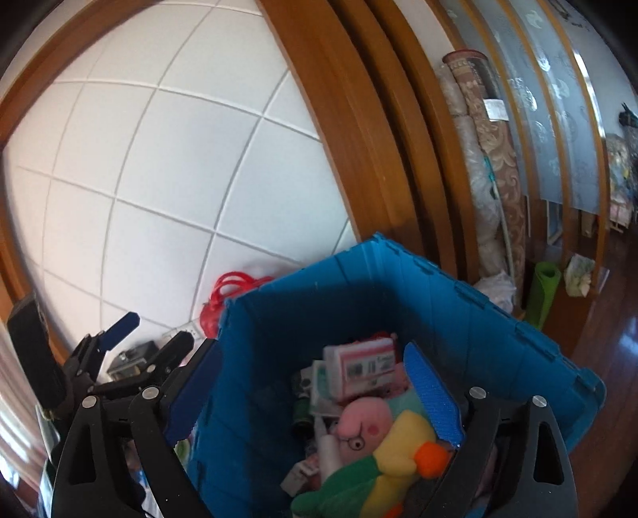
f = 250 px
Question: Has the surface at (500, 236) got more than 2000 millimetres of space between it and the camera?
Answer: no

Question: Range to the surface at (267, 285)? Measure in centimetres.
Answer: The surface at (267, 285) is at a depth of 57.4 centimetres.

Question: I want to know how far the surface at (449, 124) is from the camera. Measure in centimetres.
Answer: The surface at (449, 124) sits 60.2 centimetres from the camera.

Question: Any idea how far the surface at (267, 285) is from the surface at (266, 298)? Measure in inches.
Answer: The segment joining the surface at (267, 285) and the surface at (266, 298) has a length of 1.3 inches.

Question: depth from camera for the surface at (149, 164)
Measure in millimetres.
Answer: The distance between the lens and the surface at (149, 164) is 624 millimetres.

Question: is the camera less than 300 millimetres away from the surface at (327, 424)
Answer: no

